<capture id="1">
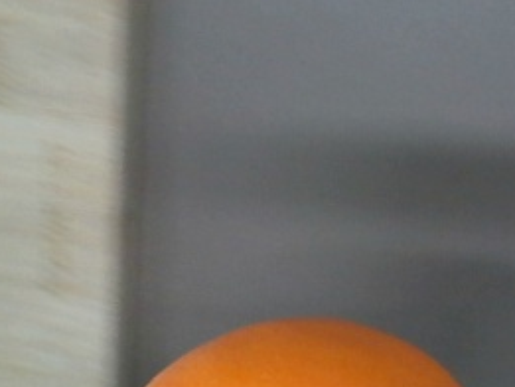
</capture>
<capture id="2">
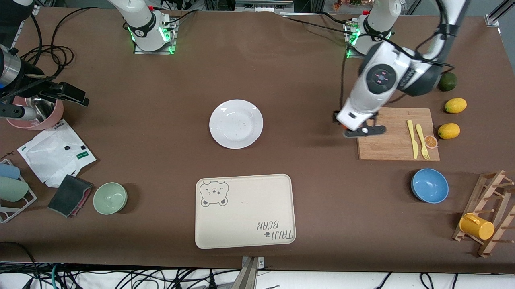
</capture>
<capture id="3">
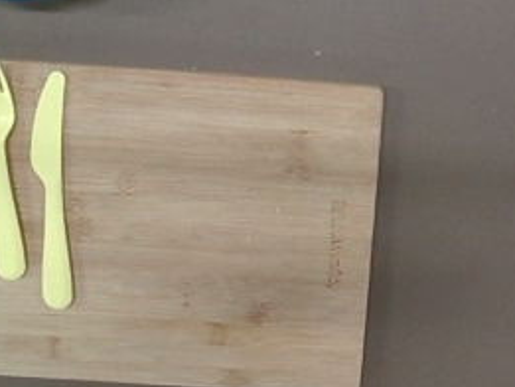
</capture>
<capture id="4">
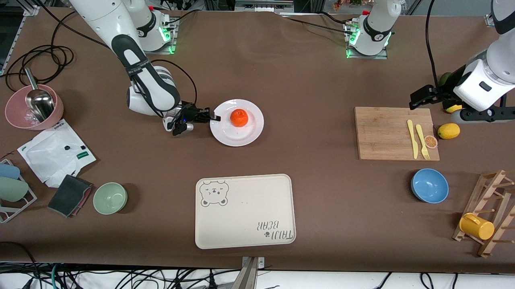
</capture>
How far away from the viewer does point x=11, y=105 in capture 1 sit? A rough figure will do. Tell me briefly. I'd say 13 in.
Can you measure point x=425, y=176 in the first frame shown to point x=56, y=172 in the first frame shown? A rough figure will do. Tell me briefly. Approximately 6 in.
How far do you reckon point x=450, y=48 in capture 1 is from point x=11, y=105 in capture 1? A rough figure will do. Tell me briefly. 7 in or so.
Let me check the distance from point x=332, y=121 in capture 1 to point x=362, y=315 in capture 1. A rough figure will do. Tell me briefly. Just about 3 in.
